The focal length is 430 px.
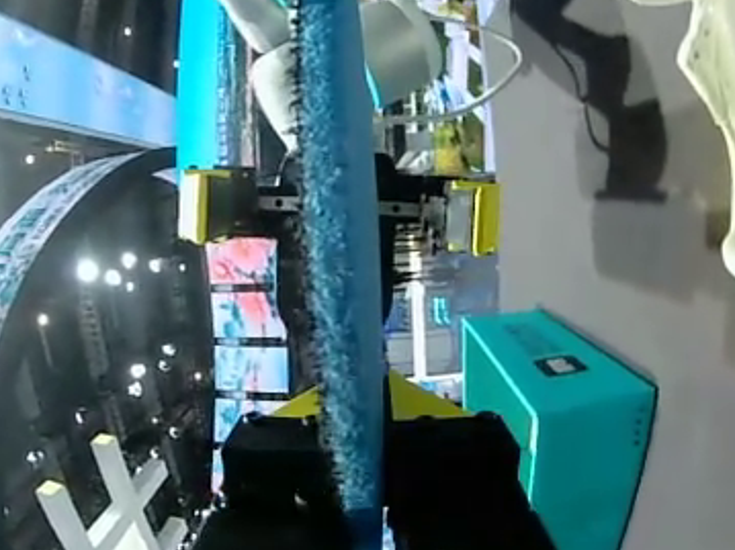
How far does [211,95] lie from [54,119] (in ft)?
9.25

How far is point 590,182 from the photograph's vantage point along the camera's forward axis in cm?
48.9

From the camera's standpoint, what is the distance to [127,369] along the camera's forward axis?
5.23 metres

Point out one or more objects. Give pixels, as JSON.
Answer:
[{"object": "insole", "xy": [330, 117]}]

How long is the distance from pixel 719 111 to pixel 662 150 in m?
0.21

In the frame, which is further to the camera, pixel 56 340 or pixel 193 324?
pixel 193 324

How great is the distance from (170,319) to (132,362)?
1.00 metres

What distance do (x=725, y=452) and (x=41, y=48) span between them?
5.36 metres

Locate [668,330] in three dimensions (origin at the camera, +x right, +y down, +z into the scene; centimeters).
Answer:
(29.0, 6.4, 34.7)

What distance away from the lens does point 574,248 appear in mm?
560

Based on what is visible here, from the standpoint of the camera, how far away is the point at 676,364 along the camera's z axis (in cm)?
33.3

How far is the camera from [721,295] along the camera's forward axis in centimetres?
26.6

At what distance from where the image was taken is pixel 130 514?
4.38 meters

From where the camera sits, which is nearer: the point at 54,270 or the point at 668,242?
the point at 668,242

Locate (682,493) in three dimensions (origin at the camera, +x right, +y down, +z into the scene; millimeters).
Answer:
(298, 229, 300)

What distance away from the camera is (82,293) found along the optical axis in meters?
4.50

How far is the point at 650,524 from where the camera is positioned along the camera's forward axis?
13.66 inches
